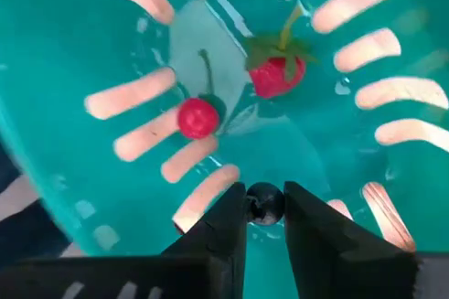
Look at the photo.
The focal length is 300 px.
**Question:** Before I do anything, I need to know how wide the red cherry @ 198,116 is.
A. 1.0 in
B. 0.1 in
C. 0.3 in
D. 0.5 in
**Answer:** A.

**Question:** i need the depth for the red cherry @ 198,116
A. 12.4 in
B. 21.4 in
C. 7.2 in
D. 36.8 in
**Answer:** C.

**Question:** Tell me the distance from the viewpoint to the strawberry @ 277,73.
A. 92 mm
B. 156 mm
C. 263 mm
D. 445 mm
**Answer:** B.

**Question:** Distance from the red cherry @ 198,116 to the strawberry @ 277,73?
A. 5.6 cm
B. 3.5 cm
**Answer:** A.

